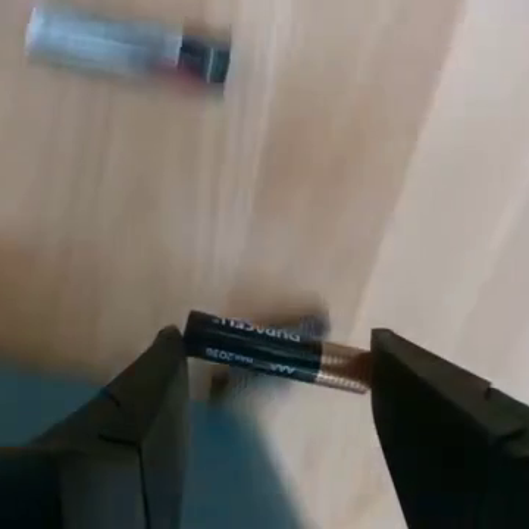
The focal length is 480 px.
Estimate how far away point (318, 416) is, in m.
0.192
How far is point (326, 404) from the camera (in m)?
0.190
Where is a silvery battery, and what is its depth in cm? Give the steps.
Position in the image: (127, 43)
Edge pixels: (27, 29), (230, 67)
Apparent size = √((230 - 27)² + (67 - 29)²) = 207 px
True size ≈ 5.2 cm
Distance = focal length · true size / apparent size = 480 · 5.2 / 207 = 12.1 cm
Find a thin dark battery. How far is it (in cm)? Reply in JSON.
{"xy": [259, 350], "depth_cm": 9.3}
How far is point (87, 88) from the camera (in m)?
0.128
